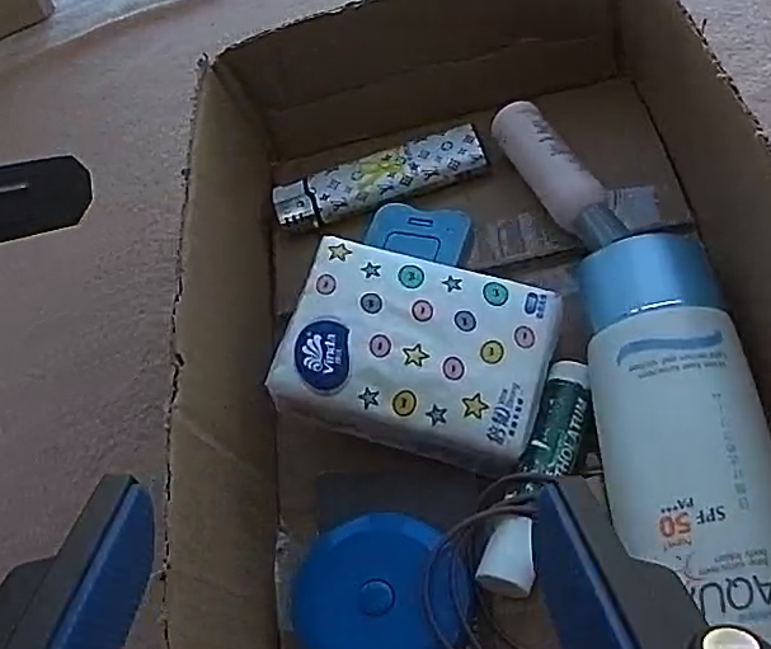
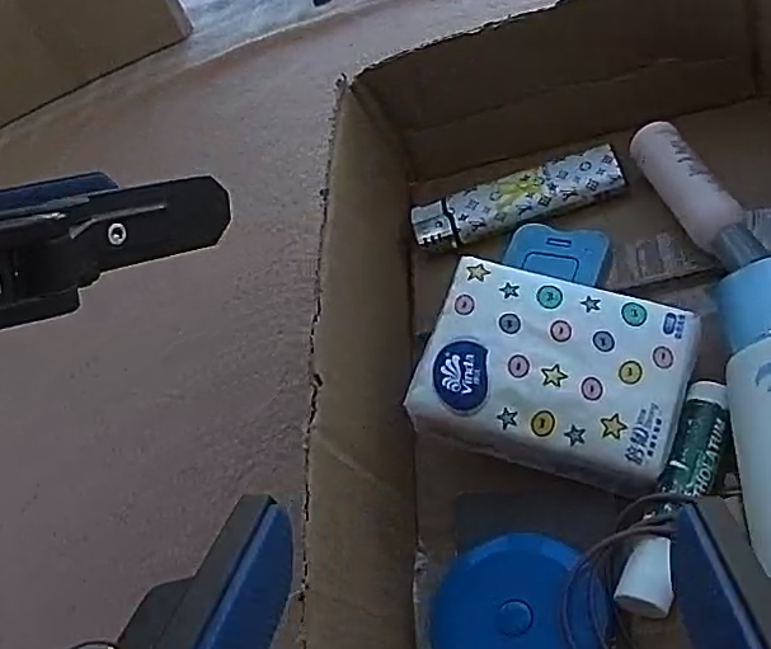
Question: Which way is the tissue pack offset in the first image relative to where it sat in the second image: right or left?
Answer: left

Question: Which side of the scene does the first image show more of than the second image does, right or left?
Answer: right

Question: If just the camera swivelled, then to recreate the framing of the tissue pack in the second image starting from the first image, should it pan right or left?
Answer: left

